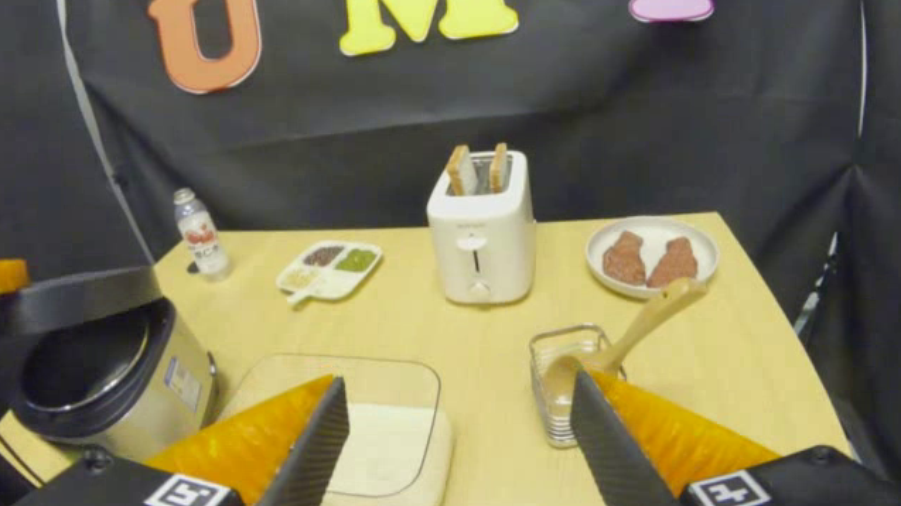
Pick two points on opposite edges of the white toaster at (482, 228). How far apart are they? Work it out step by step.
Physical size ≈ 12.9 cm
Opposite edges: (432, 234), (533, 223)
Size in pixels = √((533 - 432)² + (234 - 223)²) = 102 px
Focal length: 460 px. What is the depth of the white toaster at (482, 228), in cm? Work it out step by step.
Distance = focal length × physical size / size in pixels = 460 × 12.9 / 102 = 58.2 cm
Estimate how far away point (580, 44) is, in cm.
77.6
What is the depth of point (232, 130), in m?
0.931
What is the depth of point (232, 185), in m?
0.979
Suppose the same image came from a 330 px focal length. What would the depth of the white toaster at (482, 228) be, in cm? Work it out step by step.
Distance = focal length × physical size / size in pixels = 330 × 12.9 / 102 = 41.7 cm
